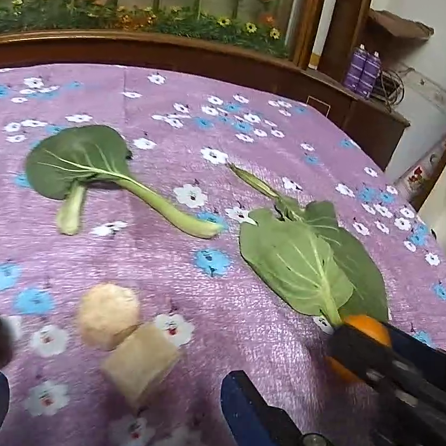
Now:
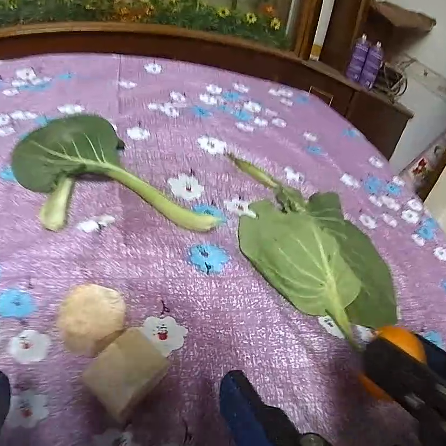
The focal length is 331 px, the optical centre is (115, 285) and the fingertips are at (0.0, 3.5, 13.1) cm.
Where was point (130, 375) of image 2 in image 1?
[145, 366]
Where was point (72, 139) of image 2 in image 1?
[83, 148]
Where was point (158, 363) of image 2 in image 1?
[170, 355]
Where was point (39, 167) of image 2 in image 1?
[52, 175]
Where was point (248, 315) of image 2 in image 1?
[249, 314]
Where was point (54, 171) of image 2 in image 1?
[67, 179]
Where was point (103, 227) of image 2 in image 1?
[116, 231]
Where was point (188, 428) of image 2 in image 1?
[196, 414]
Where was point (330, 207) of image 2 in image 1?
[326, 215]
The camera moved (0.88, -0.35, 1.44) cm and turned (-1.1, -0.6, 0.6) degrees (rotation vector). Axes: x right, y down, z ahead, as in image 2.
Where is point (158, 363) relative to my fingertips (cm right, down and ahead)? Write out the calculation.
Same point in image 1: (170, 355)
Lens distortion: small
Corrected for the turn = (170, 355) rotated by (1.1, 0.6, -0.6) degrees = (174, 348)
Shift in x = 174 - 158 = 16 px
Pixels from centre = 174 - 115 = 59 px
Depth = (focal length * move right - pixels from centre * move ahead) / shift = (331 * 0.88 - 59 * 1.44) / 16 = (291.28 - 84.96) / 16 = 206.32 / 16 = 12.9 cm
Right of the camera = (x - centre x) * depth / focal length = (158 - 115) * 12.9 / 331 = 1.7 cm
Down from the camera = (y - centre y) * depth / focal length = (363 - 285) * 12.9 / 331 = 3.0 cm
Offset = (right, down, depth) - fingertips = (1.7, 3.0, 12.9) - (0.0, 3.5, 13.1) = (1.7, -0.5, -0.2) cm
Would closing now pinch that exact spot? yes
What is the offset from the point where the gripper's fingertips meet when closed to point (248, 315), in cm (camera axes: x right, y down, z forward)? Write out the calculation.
Same point in image 1: (249, 314)
Lens distortion: small
Corrected for the turn = (249, 314) rotated by (1.1, 0.6, -0.6) degrees = (253, 306)
Shift in y = 306 - 315 = -9 px, too small to triangulate
Estimated depth: about 16.2 cm
Right of the camera: about 6.9 cm
Down from the camera: about 1.6 cm
Offset = (right, down, depth) - fingertips = (6.9, 1.6, 16.2) - (0.0, 3.5, 13.1) = (6.9, -1.9, 3.1) cm
Would closing now pinch that exact spot? no
